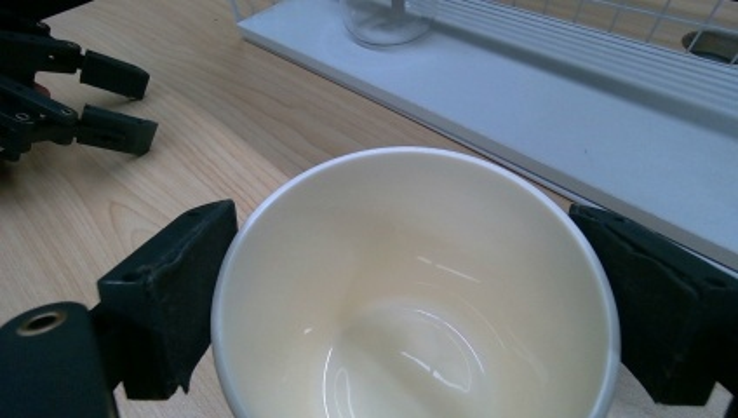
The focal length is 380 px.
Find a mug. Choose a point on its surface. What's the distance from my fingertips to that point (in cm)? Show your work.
Where the fingertips would meet: at (398, 230), depth ≈ 11.2 cm
Mug: at (408, 288), depth ≈ 11.8 cm
Ahead = object depth - fingertip depth = 11.8 - 11.2 = 0.6 cm
Right of the fingertips ≈ 0.4 cm
Down from the fingertips ≈ 1.8 cm
Distance = √(ahead² + right² + down²) = √(0.6² + 0.4² + 1.8²) = 1.9 cm
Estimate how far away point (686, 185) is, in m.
0.18
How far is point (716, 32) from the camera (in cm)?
29.2
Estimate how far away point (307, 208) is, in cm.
9.6
